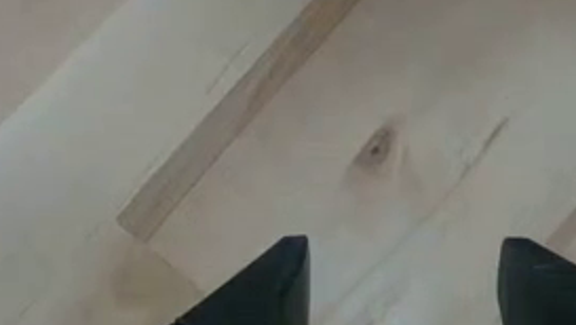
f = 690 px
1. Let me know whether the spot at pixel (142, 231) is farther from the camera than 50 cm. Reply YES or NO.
NO
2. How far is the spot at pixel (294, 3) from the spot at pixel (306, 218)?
Approximately 7.2 cm.
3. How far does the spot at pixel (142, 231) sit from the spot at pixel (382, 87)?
The distance is about 8.7 cm.
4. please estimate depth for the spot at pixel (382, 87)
About 22.1 cm from the camera.
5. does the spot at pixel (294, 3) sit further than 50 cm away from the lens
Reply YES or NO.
NO
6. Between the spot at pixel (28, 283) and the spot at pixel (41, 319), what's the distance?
Looks like 1.1 cm.
